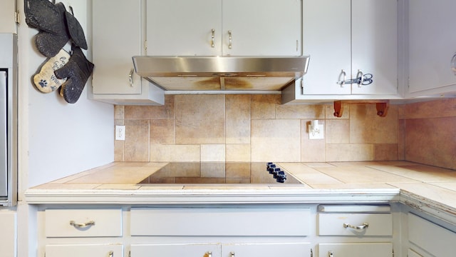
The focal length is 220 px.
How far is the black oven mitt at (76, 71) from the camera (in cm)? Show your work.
Endpoints: (86, 57), (61, 95)
Actual span: about 22.1 cm
Span in pixels = sqrt((86 - 61)^2 + (95 - 57)^2) = 45 px
Depth = focal length * actual span / span in pixels = 220 * 22.1 / 45 = 108.0 cm
